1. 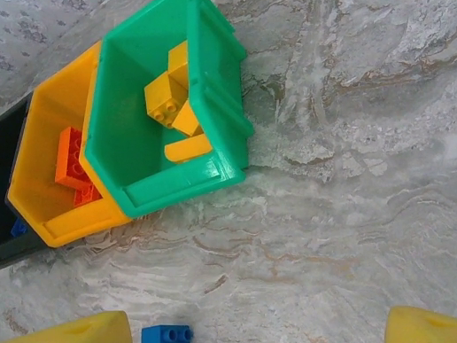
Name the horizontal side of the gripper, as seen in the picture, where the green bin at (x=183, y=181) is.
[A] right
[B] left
B
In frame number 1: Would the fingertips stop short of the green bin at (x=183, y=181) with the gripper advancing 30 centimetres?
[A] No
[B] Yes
A
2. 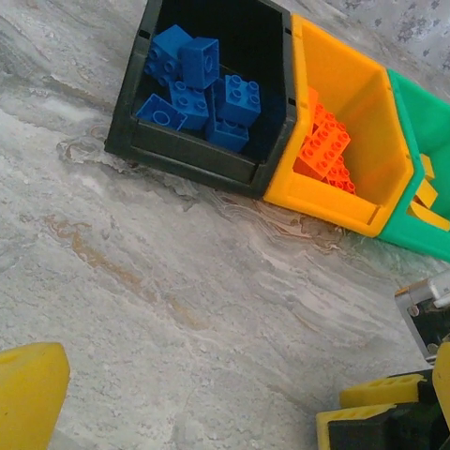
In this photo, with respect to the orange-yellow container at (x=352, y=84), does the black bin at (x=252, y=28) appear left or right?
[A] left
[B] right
A
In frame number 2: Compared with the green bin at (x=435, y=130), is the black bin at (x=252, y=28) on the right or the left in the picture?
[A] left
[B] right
A
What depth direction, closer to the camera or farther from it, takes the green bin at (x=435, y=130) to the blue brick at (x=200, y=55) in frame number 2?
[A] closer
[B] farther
A
